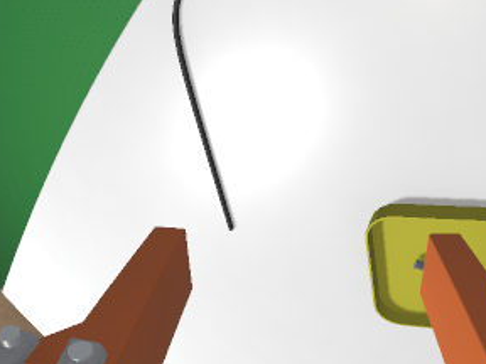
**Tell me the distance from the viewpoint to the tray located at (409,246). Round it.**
Depth: 40 cm.

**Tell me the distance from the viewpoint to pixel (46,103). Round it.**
Depth: 172 cm.

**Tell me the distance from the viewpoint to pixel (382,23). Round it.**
Depth: 30 cm.

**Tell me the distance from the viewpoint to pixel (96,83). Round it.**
Depth: 49 cm.

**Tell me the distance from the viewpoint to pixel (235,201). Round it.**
Depth: 48 cm.

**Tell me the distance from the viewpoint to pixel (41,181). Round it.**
Depth: 210 cm.

